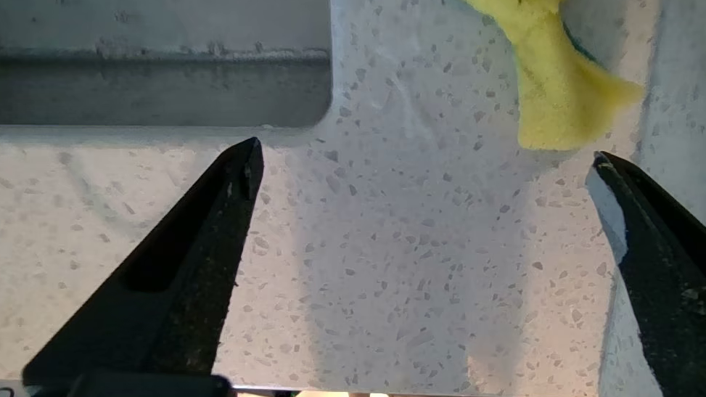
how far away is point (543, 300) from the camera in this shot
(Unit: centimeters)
16.9 centimeters
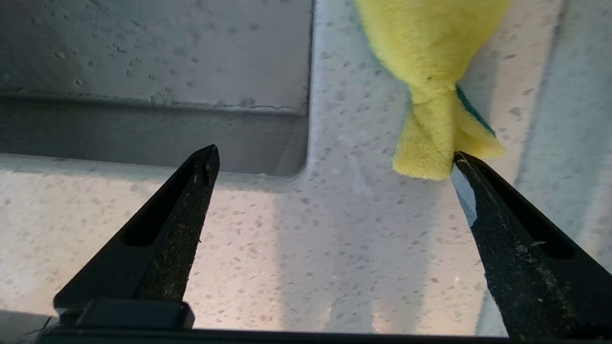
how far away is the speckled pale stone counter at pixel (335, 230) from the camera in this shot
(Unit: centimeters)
16.3 centimeters
